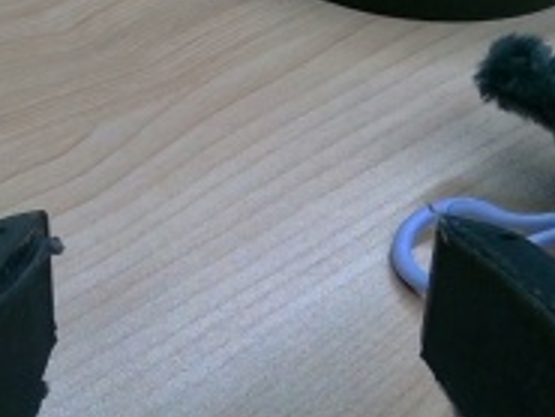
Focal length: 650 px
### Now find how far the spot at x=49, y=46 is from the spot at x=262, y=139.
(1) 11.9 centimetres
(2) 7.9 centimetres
(2) 7.9 centimetres

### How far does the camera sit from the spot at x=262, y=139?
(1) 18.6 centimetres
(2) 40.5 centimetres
(1) 18.6 centimetres

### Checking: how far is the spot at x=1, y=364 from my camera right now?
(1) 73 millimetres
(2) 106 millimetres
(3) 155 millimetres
(1) 73 millimetres

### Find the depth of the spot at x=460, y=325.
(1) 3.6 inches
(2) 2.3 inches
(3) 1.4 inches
(1) 3.6 inches

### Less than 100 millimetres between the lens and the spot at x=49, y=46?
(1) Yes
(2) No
(2) No

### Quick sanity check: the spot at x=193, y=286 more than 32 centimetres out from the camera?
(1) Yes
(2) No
(2) No

